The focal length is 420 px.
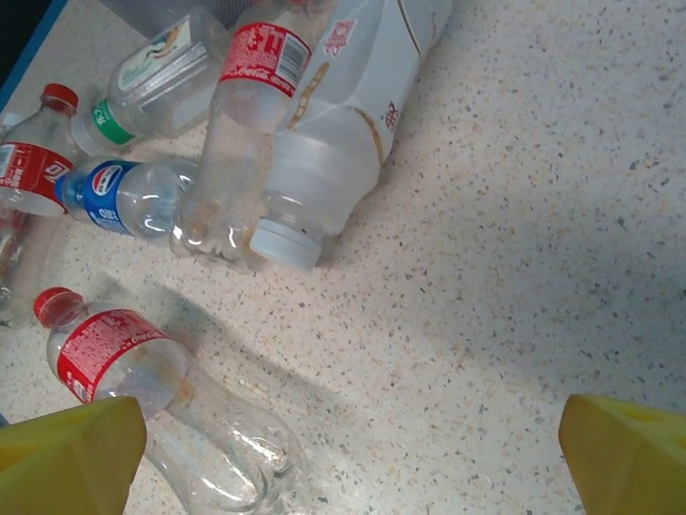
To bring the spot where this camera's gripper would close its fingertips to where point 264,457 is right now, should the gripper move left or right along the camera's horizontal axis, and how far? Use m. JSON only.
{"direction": "left", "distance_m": 0.041}

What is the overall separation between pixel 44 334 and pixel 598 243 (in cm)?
42.9

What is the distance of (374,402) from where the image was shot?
0.750 feet

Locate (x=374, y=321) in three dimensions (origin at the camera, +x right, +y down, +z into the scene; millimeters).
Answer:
(17, 34, 244)

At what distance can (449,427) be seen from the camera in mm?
210

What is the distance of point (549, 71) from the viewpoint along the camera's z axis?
24.7cm

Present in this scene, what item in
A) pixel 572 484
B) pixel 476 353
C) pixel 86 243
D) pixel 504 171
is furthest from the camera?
pixel 86 243

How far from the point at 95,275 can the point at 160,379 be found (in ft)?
0.574

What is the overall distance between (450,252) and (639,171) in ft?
0.334

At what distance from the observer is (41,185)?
1.229 ft

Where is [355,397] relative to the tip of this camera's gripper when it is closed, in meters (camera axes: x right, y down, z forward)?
(0.005, 0.041, 0.141)

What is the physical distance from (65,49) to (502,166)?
1.887 feet

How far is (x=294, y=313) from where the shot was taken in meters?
0.268

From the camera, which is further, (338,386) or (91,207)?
(91,207)

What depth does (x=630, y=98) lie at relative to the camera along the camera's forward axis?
22.3 cm

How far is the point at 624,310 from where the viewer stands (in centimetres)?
19.4

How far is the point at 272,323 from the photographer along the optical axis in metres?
0.272

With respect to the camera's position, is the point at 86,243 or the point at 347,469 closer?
the point at 347,469

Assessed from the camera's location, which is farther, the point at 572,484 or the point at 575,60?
the point at 575,60

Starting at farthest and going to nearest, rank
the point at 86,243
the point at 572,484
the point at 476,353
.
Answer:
the point at 86,243
the point at 476,353
the point at 572,484

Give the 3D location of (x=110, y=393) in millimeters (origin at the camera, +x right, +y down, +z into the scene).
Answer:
(-131, 74, 234)

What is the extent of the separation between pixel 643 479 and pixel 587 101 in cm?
22.3

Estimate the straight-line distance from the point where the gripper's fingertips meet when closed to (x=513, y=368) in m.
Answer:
0.141

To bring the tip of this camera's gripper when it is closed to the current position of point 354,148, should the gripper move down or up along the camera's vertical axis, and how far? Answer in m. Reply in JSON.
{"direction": "up", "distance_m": 0.096}

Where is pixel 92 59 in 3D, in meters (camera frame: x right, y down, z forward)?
(-0.298, -0.239, 0.492)

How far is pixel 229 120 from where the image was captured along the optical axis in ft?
0.898

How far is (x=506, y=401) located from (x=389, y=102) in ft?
0.557
